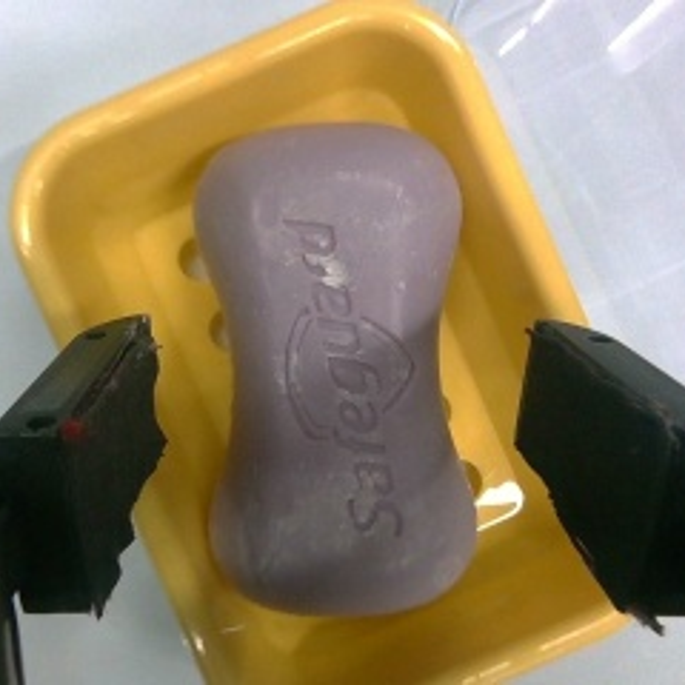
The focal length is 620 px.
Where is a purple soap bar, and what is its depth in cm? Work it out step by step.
Location: (326, 204)
Opposite edges: (323, 127), (348, 615)
Span in the image = √((348 - 323)² + (615 - 127)²) = 489 px
True span ≈ 8.7 cm
Depth = focal length · true span / span in the image = 620 · 8.7 / 489 = 11.0 cm
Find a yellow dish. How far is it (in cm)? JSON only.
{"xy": [363, 61], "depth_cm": 11.9}
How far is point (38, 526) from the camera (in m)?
0.069
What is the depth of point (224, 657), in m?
0.118
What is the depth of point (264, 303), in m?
0.108
